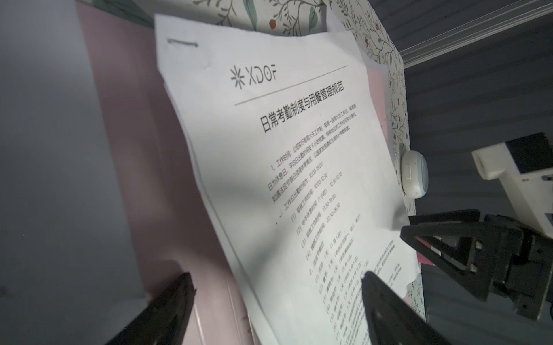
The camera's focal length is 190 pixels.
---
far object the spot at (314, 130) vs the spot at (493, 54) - the spot at (493, 54)
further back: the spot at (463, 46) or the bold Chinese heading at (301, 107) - the spot at (463, 46)
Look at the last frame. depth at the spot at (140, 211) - 9 cm
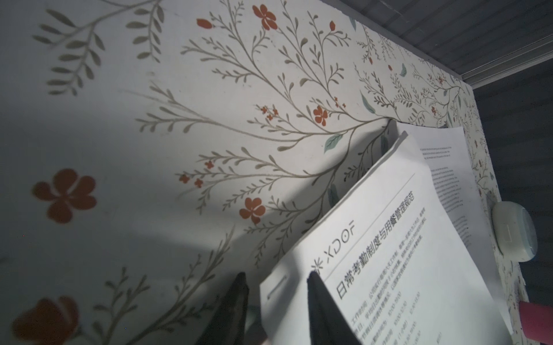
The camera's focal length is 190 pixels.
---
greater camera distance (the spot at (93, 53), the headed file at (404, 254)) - the headed file at (404, 254)
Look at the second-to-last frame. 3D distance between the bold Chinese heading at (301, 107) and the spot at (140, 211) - 12 cm
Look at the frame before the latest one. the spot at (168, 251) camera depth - 9 cm
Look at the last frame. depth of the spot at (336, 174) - 15 cm
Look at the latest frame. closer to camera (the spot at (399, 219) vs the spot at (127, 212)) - the spot at (127, 212)
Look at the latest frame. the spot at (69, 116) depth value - 7 cm
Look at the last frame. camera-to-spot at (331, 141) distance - 15 cm
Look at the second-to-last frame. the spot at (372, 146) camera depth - 23 cm
